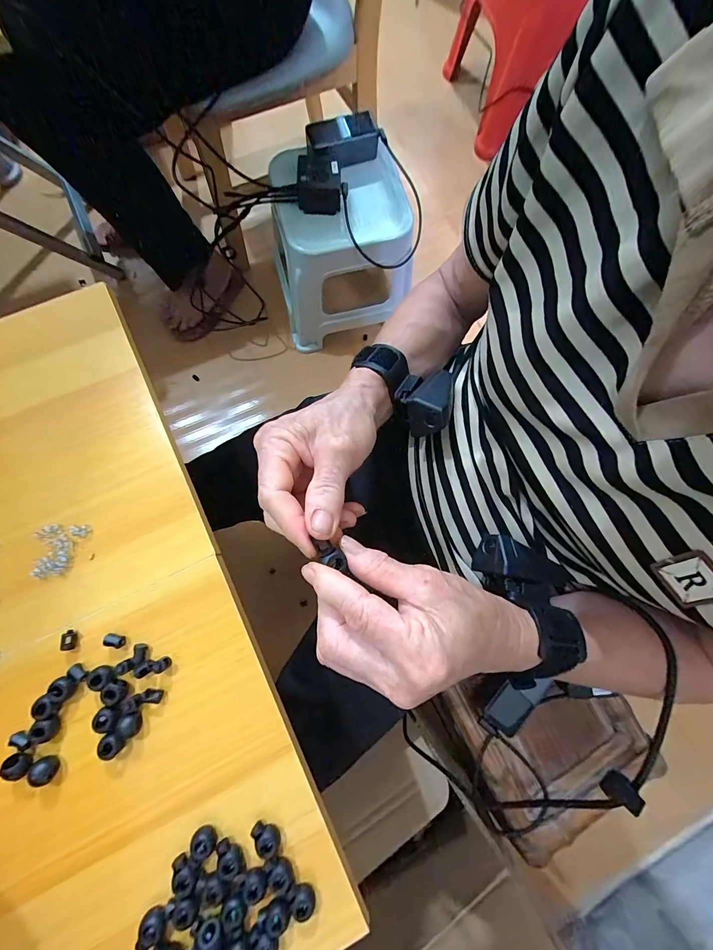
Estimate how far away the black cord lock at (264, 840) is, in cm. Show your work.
Opposite edges: (264, 821), (264, 860)
Actual span ≈ 2.8 cm
Span in pixels = 860 − 821 = 39 px
Focal length ≈ 350 px
Distance from the camera = focal length × actual span / span in pixels = 350 × 2.8 / 39 = 25.1 cm
